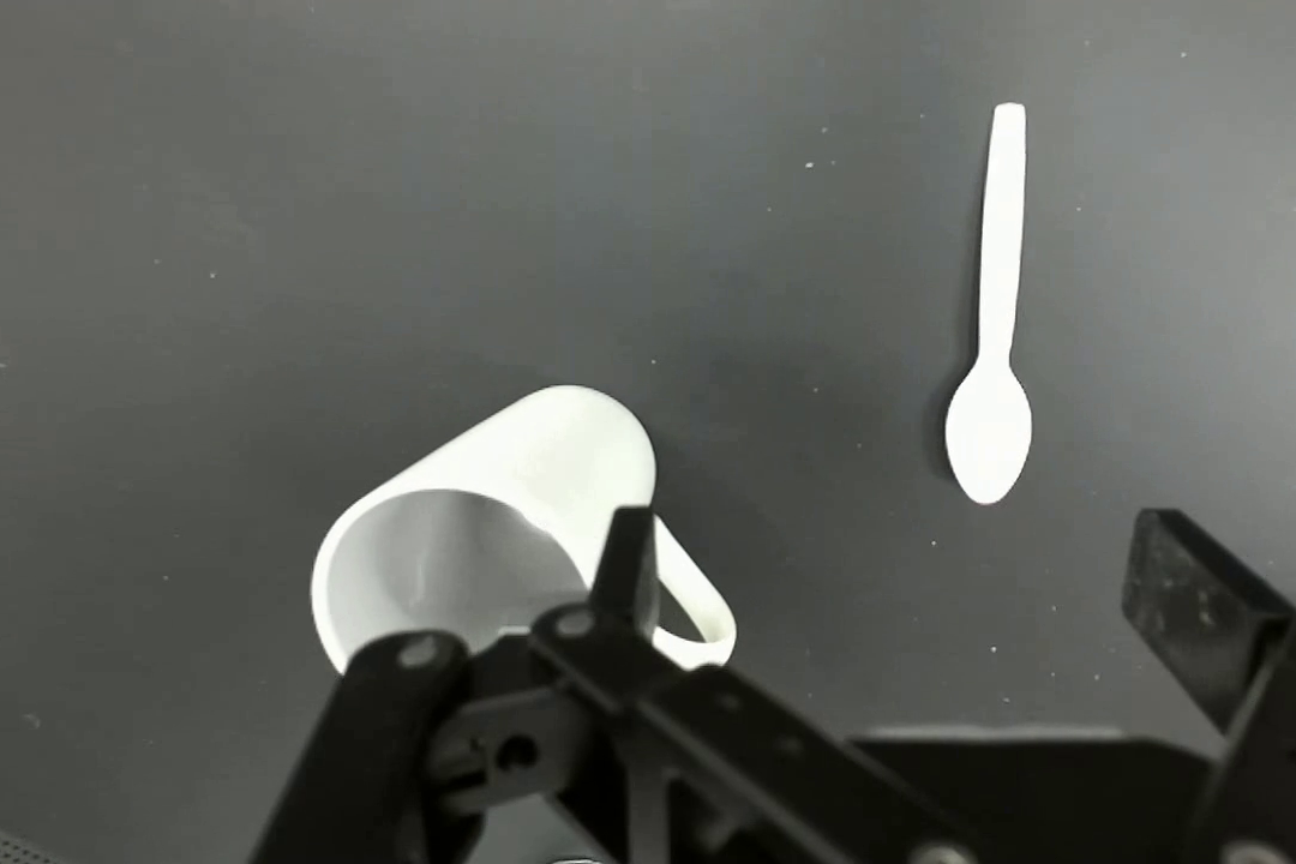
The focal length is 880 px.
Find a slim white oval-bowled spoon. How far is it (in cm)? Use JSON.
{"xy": [999, 306], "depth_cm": 32.7}
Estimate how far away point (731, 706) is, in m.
0.09
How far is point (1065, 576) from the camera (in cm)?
36.6
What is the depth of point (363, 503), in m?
0.24
